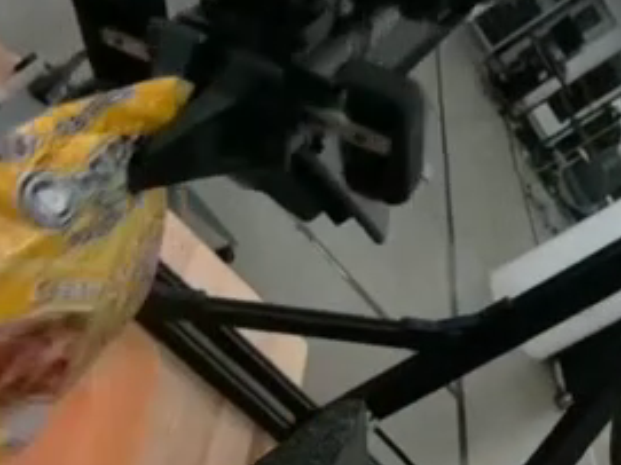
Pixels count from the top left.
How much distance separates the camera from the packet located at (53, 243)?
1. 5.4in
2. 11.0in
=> 2
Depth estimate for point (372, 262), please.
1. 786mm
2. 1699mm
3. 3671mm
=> 3
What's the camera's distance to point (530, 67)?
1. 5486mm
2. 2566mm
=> 1
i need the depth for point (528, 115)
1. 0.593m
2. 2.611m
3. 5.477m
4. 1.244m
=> 3
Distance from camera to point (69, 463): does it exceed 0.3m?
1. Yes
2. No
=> 1
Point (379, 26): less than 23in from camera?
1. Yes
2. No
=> 1
